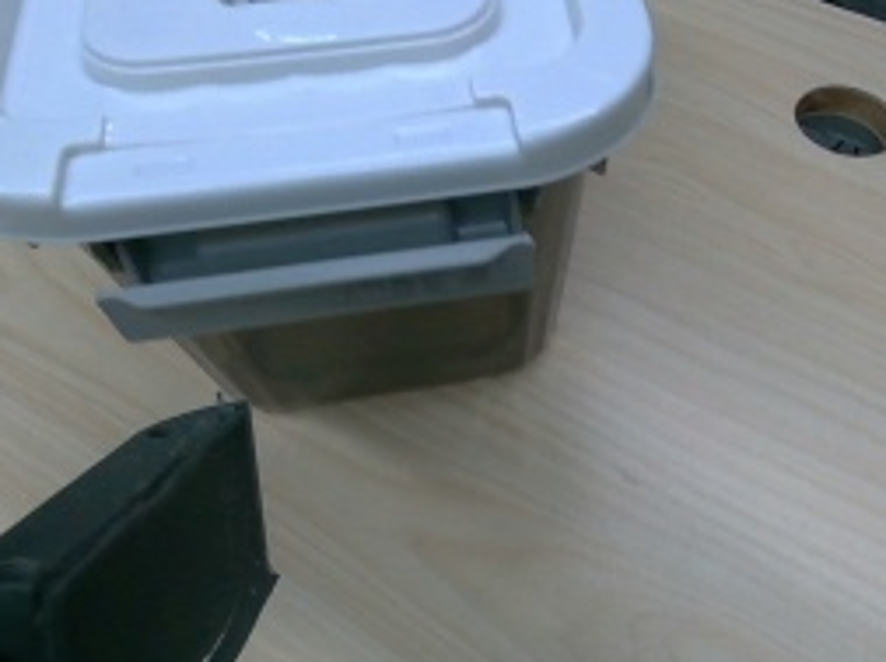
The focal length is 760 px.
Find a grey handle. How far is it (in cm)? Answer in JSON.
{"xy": [281, 295], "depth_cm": 16.3}
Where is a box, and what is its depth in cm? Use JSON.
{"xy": [306, 152], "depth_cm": 16.0}
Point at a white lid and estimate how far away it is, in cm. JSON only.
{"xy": [127, 106], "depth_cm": 17.4}
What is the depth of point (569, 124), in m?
0.167
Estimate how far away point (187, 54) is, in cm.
17.6
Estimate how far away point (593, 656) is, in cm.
23.3
